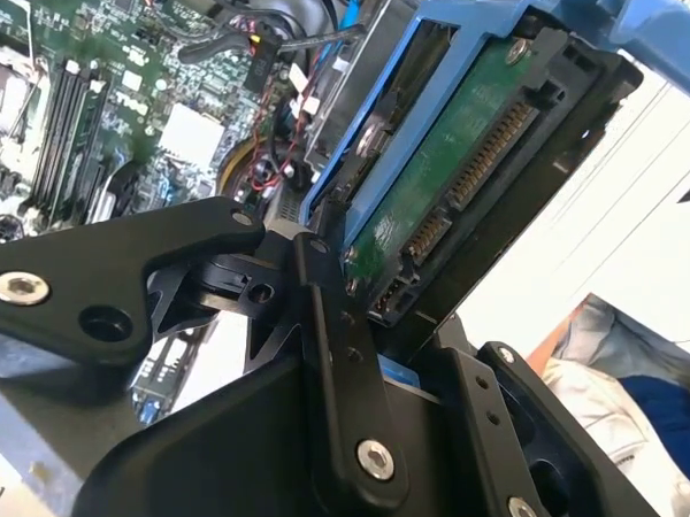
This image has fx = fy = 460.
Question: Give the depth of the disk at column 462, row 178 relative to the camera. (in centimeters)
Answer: 10.1

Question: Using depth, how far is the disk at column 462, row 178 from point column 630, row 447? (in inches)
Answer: 37.1

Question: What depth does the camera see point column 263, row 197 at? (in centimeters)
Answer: 40.0

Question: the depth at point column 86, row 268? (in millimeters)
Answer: 74

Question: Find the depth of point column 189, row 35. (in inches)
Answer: 14.5

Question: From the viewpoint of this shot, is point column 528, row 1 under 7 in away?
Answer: yes

